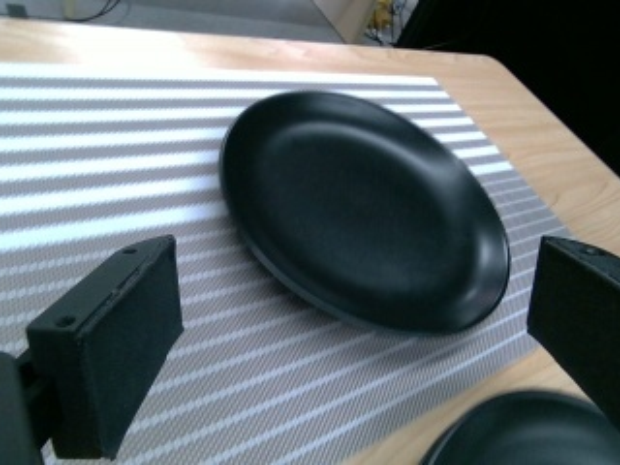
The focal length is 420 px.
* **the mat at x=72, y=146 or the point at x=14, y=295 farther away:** The mat at x=72, y=146.
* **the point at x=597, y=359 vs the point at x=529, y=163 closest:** The point at x=597, y=359.
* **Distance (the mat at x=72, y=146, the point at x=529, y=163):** 16.8 inches.
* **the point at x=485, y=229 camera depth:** 12.2 inches.
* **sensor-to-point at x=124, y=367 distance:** 2.8 inches.
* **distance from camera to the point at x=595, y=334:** 3.0 inches.
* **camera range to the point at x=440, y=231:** 12.3 inches.
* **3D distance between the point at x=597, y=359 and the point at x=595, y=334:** 0.2 inches.
